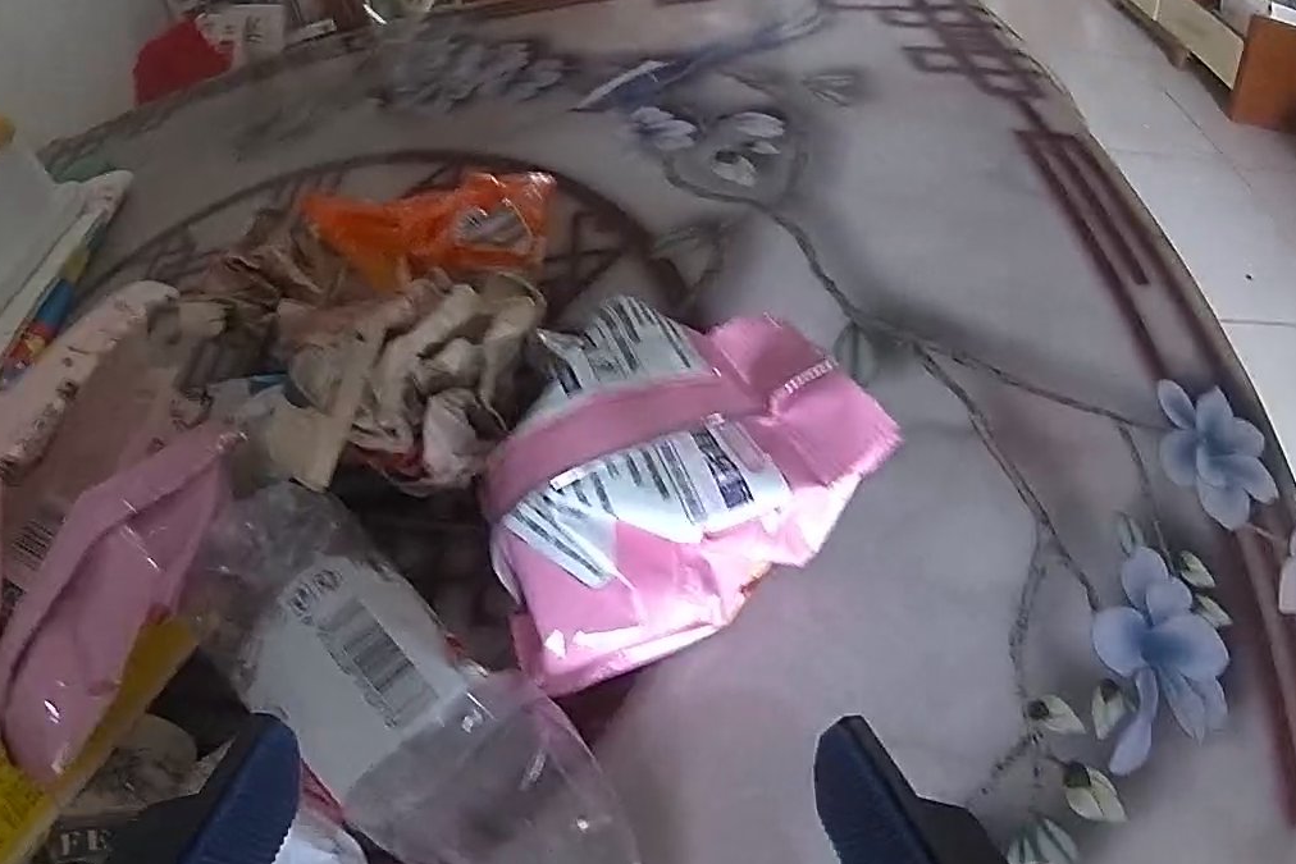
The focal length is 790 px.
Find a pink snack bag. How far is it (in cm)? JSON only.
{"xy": [674, 462], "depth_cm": 18.4}
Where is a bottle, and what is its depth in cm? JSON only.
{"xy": [461, 768], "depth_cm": 17.8}
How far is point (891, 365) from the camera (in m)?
0.267
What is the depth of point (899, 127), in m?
0.345
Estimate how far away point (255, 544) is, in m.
0.204
